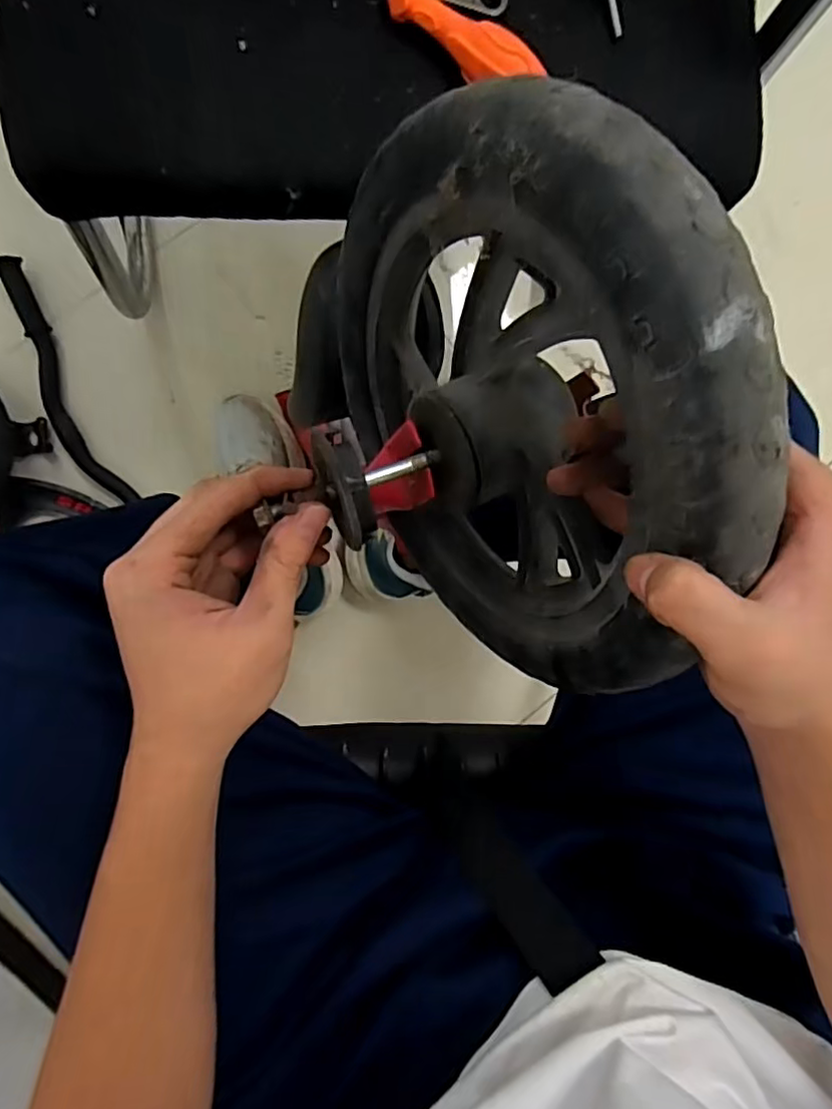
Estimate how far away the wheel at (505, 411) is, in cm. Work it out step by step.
Edges: (563, 82), (563, 690)
True size ≈ 27.4 cm
Apparent size = 690 - 82 = 608 px
Focal length ≈ 630 px
Distance = focal length * true size / apparent size = 630 * 27.4 / 608 = 28.4 cm
